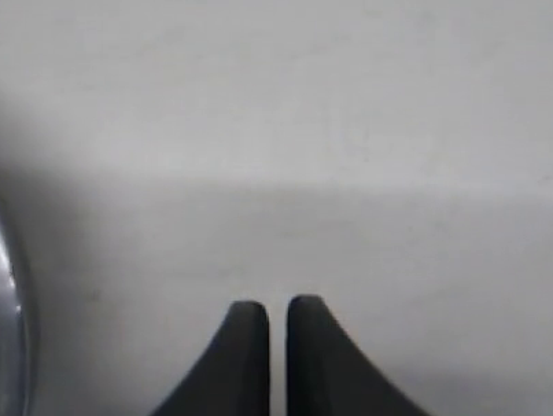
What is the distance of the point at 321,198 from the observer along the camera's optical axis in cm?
20.0

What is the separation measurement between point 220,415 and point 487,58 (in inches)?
6.14

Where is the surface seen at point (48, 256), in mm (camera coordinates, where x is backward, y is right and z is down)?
(-199, -68, 14)

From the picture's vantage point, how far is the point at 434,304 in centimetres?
20.0

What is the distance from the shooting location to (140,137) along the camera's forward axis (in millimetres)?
200

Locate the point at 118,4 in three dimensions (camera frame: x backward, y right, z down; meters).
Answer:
(-0.200, -0.047, -0.061)

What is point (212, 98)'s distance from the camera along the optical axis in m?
0.20

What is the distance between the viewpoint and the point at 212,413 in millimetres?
78

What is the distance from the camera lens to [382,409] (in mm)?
79

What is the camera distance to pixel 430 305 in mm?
200

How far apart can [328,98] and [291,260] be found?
0.05 meters

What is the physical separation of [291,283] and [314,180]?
0.102 feet

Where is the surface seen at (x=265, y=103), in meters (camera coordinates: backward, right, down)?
(-0.200, -0.003, -0.031)

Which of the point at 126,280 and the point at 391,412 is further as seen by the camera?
the point at 126,280

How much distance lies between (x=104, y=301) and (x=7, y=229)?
0.05 meters

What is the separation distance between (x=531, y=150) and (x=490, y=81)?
2.3 cm

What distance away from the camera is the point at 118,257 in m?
0.20

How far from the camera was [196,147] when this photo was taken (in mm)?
200

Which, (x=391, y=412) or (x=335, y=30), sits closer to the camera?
(x=391, y=412)

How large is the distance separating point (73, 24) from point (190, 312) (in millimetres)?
93

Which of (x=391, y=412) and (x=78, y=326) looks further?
(x=78, y=326)
